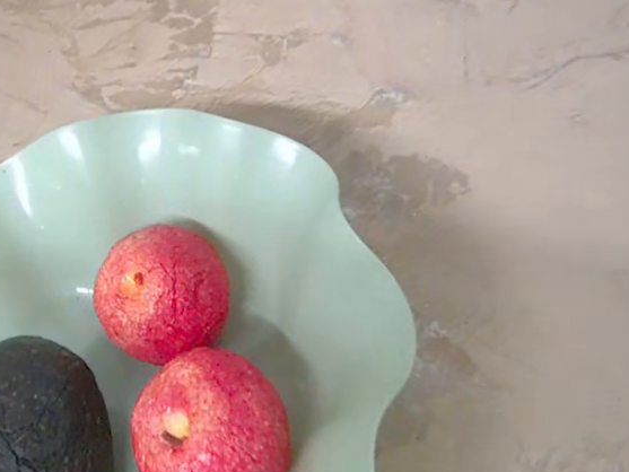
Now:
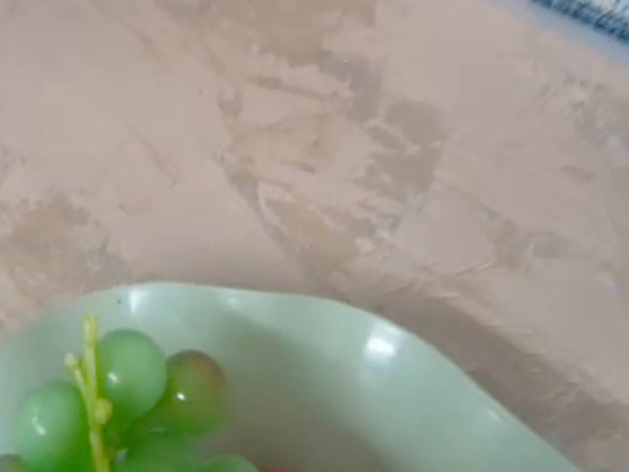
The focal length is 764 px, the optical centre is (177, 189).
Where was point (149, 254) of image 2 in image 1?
hidden
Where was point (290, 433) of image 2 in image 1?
[131, 206]
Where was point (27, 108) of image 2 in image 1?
out of view
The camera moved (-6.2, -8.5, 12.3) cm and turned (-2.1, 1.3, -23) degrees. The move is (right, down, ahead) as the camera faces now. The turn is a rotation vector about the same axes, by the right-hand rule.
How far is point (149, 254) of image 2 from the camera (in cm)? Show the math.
In image 1: hidden, so can't triangulate
Depth ≈ 31.1 cm
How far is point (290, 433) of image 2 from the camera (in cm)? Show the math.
In image 1: (131, 206)
Lens distortion: small, but non-square pixels can throw off triangulation
Depth ≈ 23.2 cm
